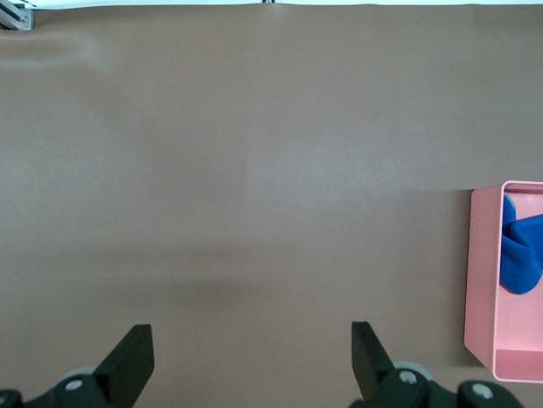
### What is the true 3D distance from the pink bin at (483,281) to the spot at (380,46) (inches)? Just the number. It may not be in the frame, in which case answer "missing".
18

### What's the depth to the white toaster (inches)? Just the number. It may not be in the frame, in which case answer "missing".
missing

### Give the pixel coordinates of the cloth. It may not be in the frame, in which case answer "missing".
(524,253)

### How far from the camera would you say the spot at (93,138) is (inches)? Just the number.
25

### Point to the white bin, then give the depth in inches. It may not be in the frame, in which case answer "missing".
missing

